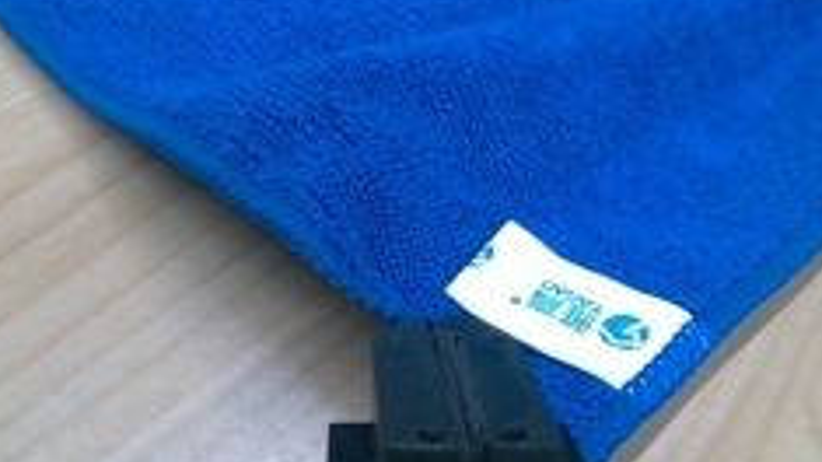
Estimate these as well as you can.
In this shot, the vertical image direction of the blue fabric at <662, 85> with respect to the white label is up.
For it to be horizontally centred in the picture, the blue fabric at <662, 85> would have to travel to the left.
to get centred horizontally in the frame, the white label needs to go left.
